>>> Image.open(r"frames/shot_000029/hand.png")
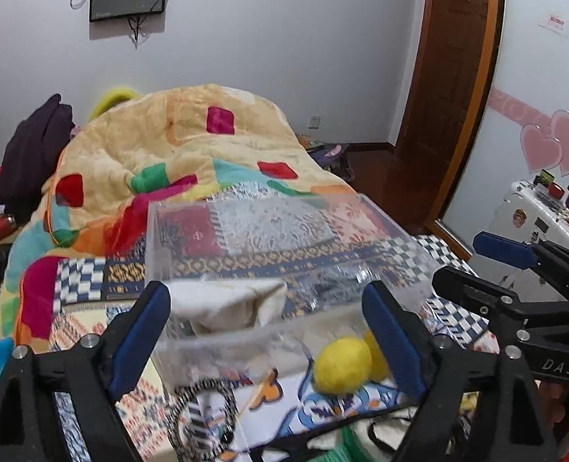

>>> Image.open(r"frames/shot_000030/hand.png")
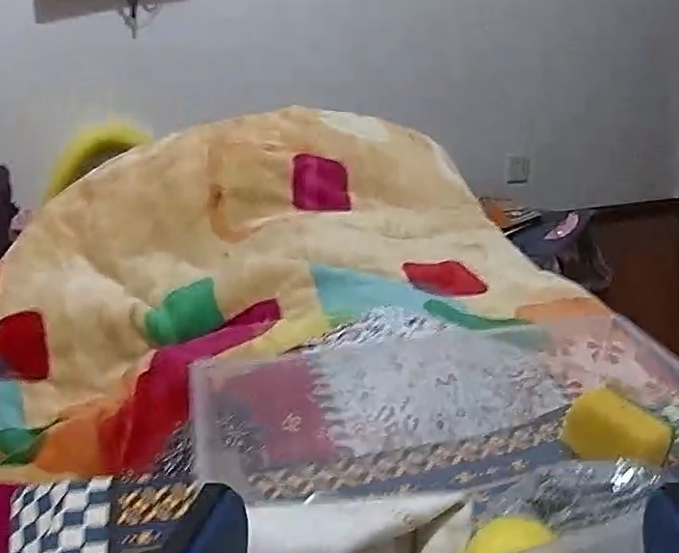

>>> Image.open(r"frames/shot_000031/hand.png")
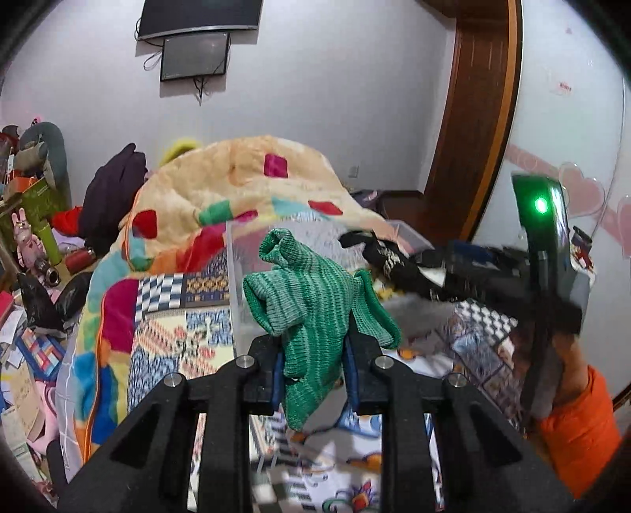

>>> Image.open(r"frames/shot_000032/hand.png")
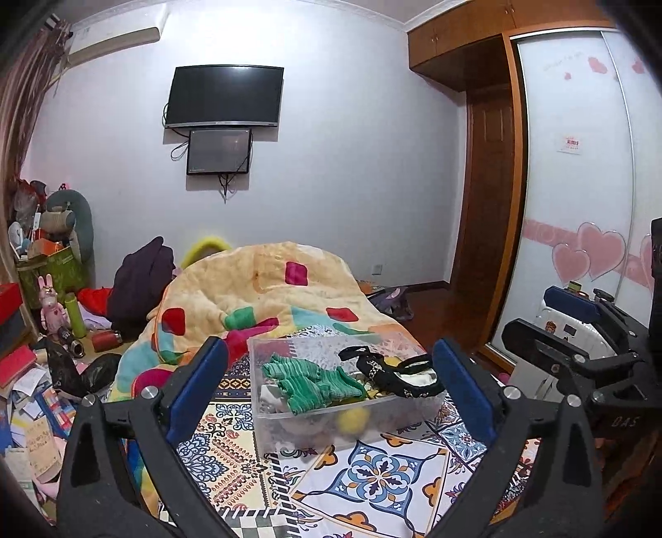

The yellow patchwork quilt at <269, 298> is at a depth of 765 mm.
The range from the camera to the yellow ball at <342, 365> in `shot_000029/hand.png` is 181 mm.
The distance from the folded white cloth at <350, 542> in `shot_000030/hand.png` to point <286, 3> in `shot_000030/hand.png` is 1534 mm.
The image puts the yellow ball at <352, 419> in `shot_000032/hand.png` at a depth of 245 mm.
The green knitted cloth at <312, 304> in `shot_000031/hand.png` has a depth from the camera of 100 mm.
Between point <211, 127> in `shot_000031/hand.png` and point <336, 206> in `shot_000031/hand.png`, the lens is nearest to point <336, 206> in `shot_000031/hand.png`.
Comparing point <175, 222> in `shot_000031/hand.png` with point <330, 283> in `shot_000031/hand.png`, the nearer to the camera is point <330, 283> in `shot_000031/hand.png`.
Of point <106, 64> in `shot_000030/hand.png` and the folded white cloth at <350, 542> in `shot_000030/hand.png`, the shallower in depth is the folded white cloth at <350, 542> in `shot_000030/hand.png`.
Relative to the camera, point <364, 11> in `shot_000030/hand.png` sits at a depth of 1549 mm.
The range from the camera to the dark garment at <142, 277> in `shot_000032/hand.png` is 723 mm.
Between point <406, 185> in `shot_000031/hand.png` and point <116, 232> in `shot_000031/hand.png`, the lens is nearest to point <116, 232> in `shot_000031/hand.png`.
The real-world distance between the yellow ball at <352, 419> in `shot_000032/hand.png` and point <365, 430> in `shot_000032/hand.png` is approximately 37 mm.
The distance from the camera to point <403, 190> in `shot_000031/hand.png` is 2268 mm.
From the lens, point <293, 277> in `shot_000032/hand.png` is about 891 mm away.
